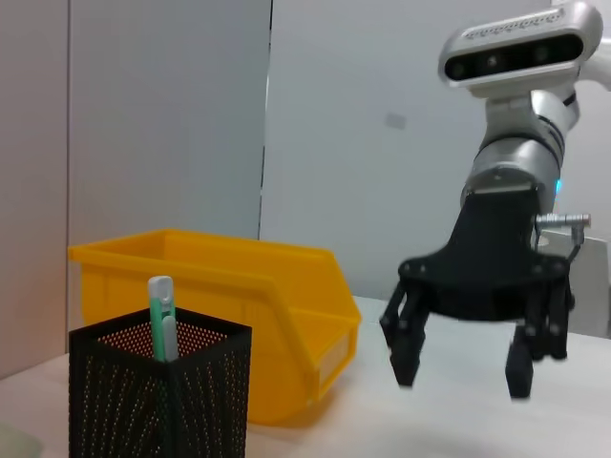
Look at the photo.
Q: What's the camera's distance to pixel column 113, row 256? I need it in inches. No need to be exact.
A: 18
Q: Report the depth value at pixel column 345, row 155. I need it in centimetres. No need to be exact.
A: 90
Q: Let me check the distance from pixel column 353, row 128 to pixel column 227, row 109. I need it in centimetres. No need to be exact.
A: 20
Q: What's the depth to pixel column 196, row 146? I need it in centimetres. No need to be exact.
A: 74
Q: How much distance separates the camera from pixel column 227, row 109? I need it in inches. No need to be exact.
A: 32
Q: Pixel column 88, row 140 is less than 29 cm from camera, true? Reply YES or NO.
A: NO
